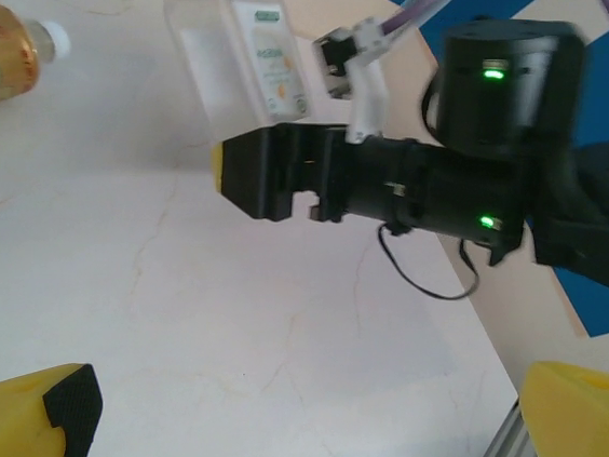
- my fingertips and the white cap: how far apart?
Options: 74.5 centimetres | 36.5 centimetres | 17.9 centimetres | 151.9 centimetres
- 36.5 centimetres
